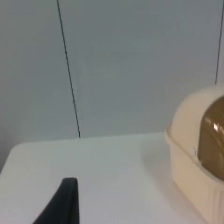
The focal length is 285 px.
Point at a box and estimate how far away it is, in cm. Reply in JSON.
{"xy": [195, 159], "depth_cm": 54.6}
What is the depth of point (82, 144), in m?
0.872
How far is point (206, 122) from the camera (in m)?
0.505
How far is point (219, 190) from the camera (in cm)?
49.0
